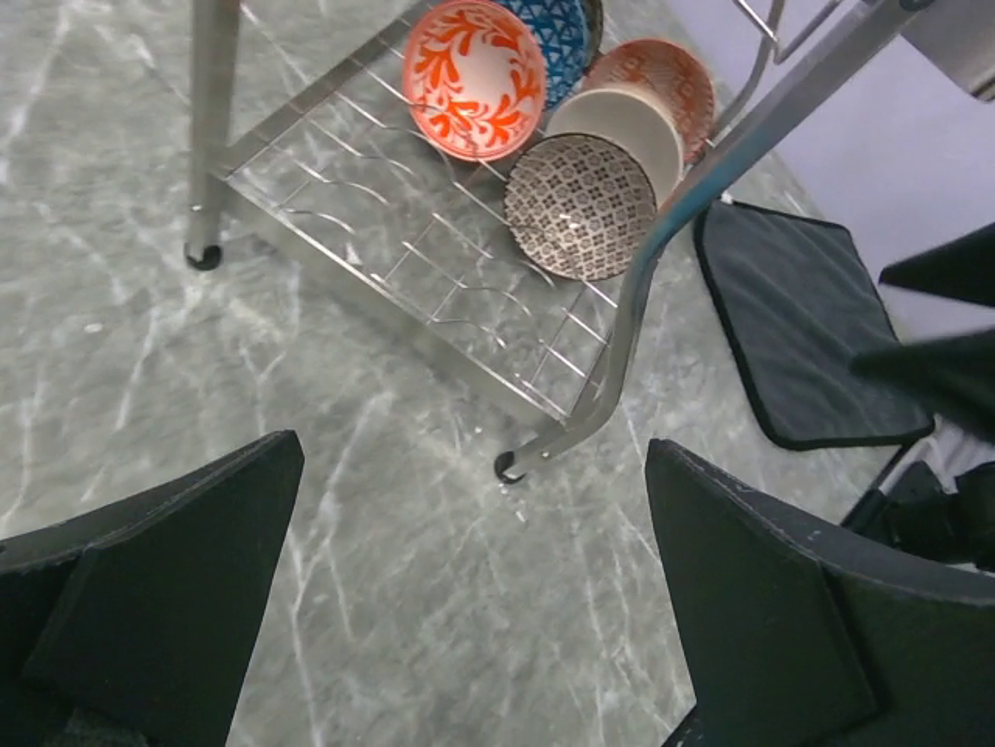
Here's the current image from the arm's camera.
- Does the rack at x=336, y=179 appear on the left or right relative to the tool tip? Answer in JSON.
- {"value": "left"}
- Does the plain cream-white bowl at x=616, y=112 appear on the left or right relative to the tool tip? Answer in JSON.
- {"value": "right"}
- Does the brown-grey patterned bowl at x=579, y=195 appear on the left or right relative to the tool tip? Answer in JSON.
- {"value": "right"}
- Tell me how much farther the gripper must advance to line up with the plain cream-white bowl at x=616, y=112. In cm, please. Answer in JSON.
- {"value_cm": 37.1}
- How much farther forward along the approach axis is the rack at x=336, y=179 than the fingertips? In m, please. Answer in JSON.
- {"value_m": 0.345}
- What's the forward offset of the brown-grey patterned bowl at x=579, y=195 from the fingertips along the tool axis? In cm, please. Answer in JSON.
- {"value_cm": 32.6}
